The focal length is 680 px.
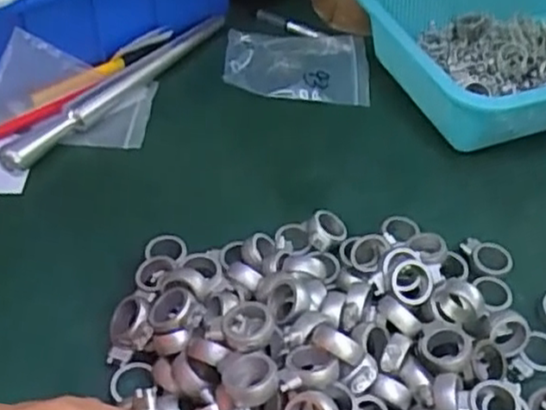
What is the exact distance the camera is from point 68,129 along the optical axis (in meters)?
0.529

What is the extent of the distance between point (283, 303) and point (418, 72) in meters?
0.221

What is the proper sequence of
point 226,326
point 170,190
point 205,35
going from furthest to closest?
1. point 205,35
2. point 170,190
3. point 226,326

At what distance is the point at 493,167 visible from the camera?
507mm

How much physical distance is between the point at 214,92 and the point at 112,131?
0.324 ft

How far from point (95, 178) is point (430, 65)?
283 mm

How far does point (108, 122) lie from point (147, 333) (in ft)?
0.761

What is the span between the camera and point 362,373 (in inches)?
13.23

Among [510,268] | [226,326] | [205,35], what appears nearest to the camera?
[226,326]

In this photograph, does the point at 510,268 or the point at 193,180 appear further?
the point at 193,180

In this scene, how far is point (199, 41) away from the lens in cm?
62.0

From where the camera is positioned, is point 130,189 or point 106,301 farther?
point 130,189

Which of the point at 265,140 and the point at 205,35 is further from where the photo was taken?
the point at 205,35

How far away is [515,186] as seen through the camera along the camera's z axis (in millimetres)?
489

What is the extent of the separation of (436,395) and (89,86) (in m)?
0.372

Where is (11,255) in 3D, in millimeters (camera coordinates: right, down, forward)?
(-176, 33, 466)

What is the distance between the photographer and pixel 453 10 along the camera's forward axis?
1.990 ft

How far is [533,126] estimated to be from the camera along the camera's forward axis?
0.510 meters

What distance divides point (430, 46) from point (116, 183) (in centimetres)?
28.9

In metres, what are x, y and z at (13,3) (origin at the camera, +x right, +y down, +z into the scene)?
(-0.195, -0.152, 0.510)

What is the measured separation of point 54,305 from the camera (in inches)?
17.70

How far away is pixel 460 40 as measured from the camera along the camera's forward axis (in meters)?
0.578

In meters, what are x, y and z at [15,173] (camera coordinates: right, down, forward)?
(-0.183, -0.023, 0.489)
